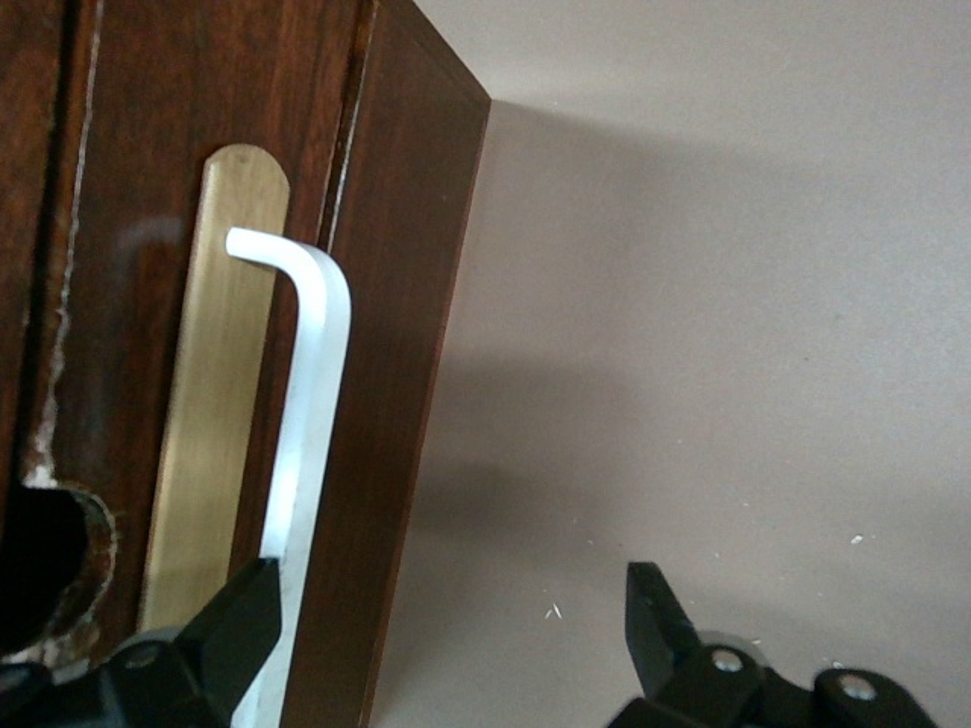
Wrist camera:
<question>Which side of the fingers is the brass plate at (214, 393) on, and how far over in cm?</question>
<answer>6.1 centimeters left, roughly.</answer>
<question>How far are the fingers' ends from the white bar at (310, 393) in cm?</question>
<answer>Roughly 6.9 centimeters.</answer>
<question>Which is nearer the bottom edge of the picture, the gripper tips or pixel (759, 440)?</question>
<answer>The gripper tips are nearer the bottom of the picture than pixel (759, 440).</answer>
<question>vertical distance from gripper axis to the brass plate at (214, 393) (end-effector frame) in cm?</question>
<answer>Looks like 5.7 centimeters up.</answer>
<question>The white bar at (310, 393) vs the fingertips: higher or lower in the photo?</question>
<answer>In the photo, the white bar at (310, 393) appears higher than the fingertips.</answer>
